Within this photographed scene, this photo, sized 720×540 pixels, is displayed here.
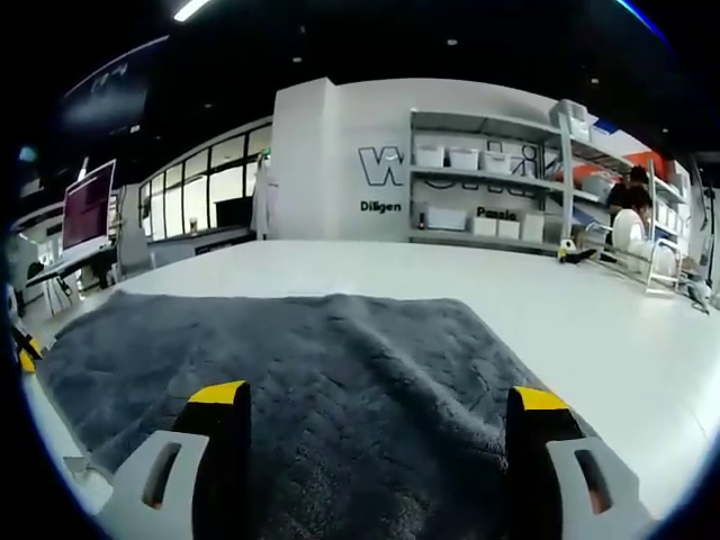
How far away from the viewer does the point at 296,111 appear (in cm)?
221.8

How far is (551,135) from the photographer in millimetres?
1528

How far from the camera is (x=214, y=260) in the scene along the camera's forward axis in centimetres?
67.6

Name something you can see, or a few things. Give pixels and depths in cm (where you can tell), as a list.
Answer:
- monitor [91, 208]
- towel [314, 360]: 20.0 cm
- person [630, 224]

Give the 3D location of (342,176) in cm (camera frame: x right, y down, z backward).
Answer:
(-36.4, -122.8, -256.4)

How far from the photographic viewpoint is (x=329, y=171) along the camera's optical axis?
2.481 m

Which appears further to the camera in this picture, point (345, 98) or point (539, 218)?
point (345, 98)

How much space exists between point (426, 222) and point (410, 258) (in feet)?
5.469

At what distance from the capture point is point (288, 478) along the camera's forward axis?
0.089 m

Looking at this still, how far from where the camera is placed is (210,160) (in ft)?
11.301

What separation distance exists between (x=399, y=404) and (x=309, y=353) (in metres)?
0.098

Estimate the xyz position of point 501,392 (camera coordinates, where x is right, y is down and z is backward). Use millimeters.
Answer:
(100, 87, -154)

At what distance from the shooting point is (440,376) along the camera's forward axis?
17.9cm

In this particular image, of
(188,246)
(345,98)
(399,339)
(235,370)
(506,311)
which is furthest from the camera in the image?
(345,98)

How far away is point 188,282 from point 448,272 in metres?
0.611

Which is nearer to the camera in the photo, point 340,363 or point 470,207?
point 340,363

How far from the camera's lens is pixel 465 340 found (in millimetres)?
231

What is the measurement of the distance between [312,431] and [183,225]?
5.887m
